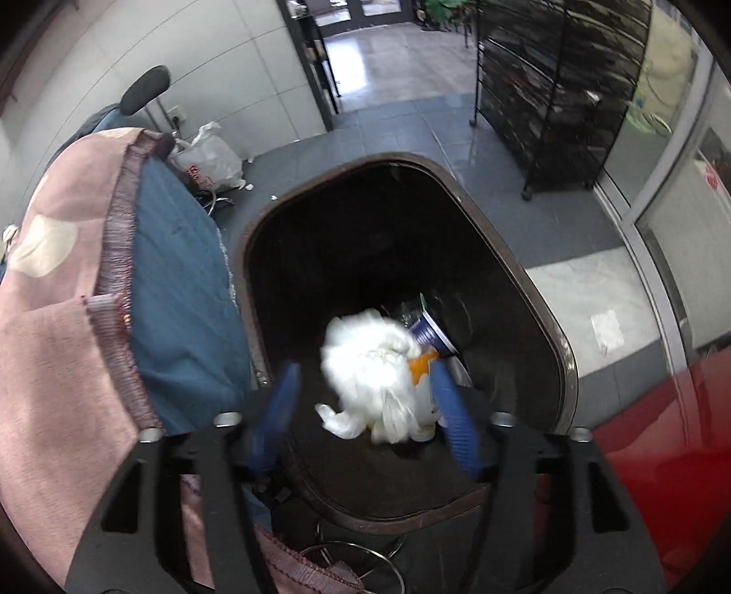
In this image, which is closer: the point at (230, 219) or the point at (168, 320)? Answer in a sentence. The point at (230, 219) and the point at (168, 320) differ in depth, and the closer of them is the point at (168, 320).
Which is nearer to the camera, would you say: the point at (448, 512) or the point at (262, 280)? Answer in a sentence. Of the point at (448, 512) and the point at (262, 280), the shallower in depth is the point at (448, 512).
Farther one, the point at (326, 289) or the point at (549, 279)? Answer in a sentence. Between the point at (549, 279) and the point at (326, 289), the one that lies farther from the camera is the point at (549, 279).
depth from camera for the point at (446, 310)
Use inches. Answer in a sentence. The estimated depth of the point at (446, 310) from the camera is 17.8 inches.
